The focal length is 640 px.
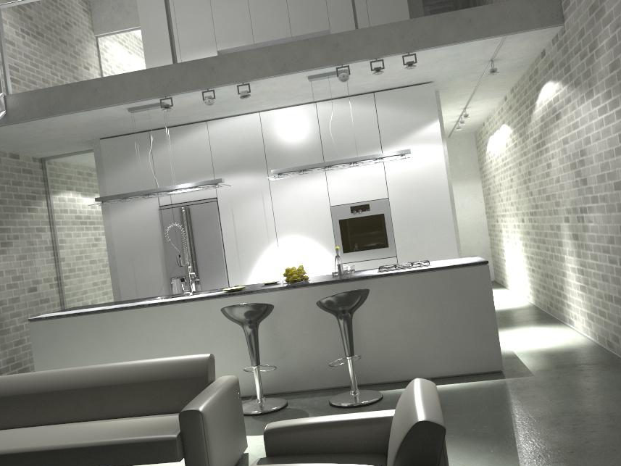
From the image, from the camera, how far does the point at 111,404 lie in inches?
169

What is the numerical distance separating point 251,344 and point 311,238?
8.27 feet

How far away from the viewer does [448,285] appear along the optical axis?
5674mm

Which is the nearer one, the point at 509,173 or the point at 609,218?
the point at 609,218

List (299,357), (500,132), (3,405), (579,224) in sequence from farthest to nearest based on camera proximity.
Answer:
(500,132), (579,224), (299,357), (3,405)

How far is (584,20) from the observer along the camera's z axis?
17.5 feet

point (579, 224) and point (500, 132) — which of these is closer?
point (579, 224)

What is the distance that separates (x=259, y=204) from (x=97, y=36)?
5.57m

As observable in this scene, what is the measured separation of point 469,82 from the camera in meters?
7.91

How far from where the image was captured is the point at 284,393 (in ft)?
19.4

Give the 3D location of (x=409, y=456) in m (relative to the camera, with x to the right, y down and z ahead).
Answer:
(0.35, 0.79, 2.28)

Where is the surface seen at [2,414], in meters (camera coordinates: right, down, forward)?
(-2.13, 1.25, 4.39)

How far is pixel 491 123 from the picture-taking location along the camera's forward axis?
35.2 ft

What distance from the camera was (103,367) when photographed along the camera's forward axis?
4413 mm

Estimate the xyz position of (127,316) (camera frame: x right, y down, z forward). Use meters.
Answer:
(-1.74, 0.79, 6.09)

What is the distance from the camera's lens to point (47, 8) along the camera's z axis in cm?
967

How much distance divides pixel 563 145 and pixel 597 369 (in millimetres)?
2335

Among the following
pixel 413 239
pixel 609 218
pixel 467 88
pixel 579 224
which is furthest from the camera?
pixel 467 88

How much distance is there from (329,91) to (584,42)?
9.24ft

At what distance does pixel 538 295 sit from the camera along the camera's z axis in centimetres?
885

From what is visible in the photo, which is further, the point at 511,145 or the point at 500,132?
the point at 500,132

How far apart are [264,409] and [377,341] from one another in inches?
46.8

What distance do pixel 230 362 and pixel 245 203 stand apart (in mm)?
2464
